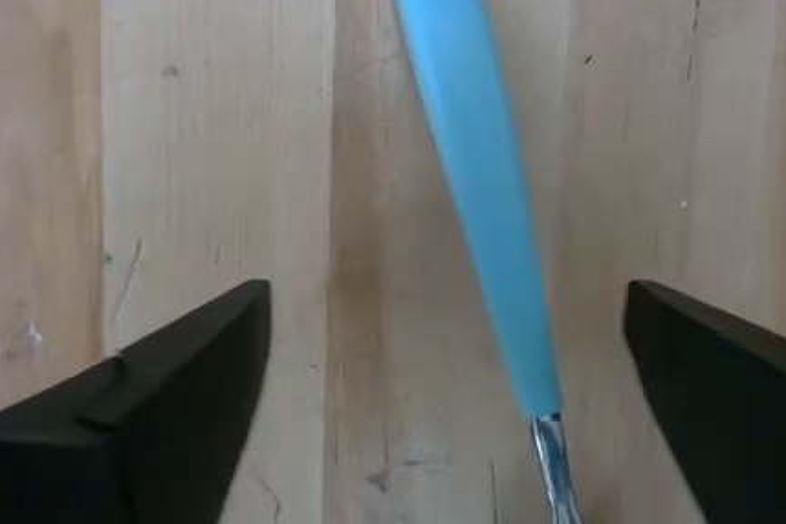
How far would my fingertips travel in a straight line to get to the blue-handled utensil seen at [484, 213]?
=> 1.8 centimetres.
